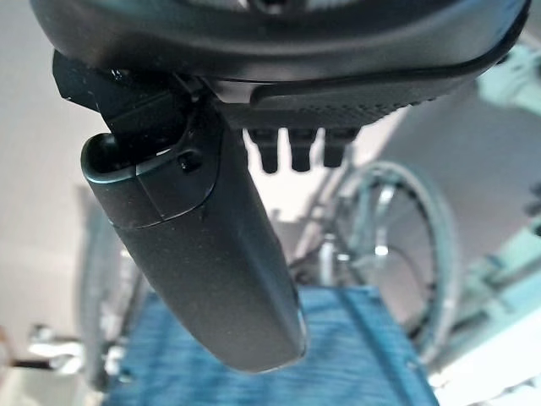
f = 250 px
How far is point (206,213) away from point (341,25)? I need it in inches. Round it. 2 inches
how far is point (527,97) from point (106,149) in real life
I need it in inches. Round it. 30 inches
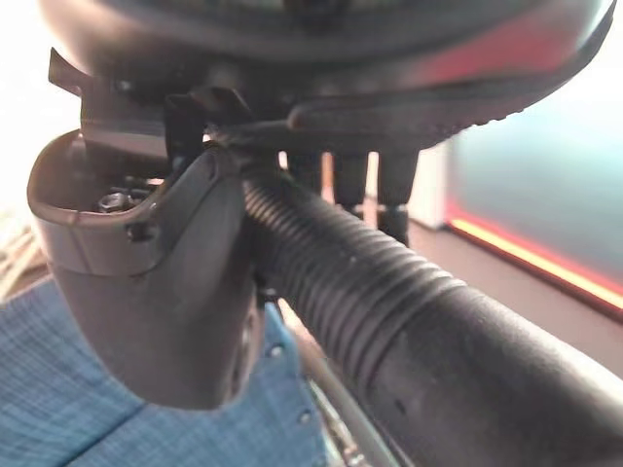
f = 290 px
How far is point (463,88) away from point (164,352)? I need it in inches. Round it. 4 inches
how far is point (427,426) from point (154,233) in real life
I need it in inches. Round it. 3 inches
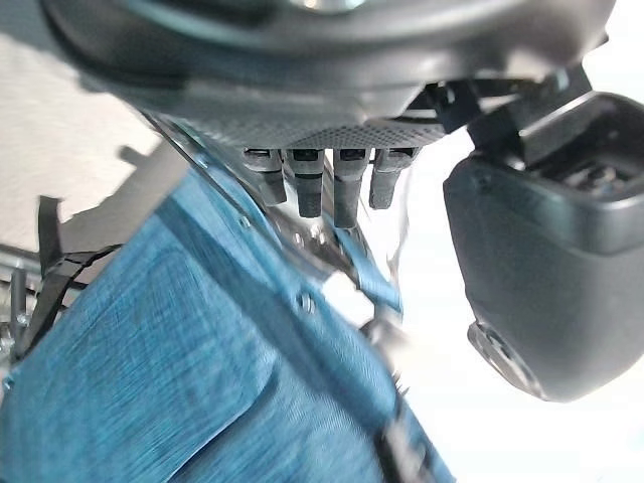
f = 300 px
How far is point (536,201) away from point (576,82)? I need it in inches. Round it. 1 inch
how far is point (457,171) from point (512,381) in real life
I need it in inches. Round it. 3 inches
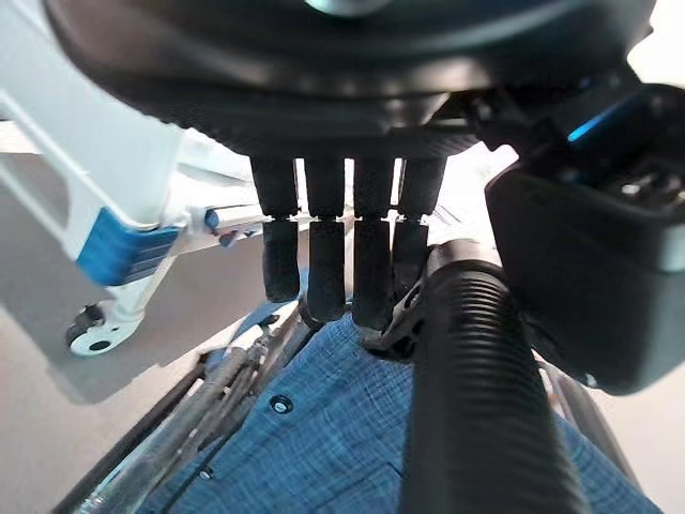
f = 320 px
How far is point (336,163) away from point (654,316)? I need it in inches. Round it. 4 inches
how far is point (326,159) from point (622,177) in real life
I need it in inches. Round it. 3 inches
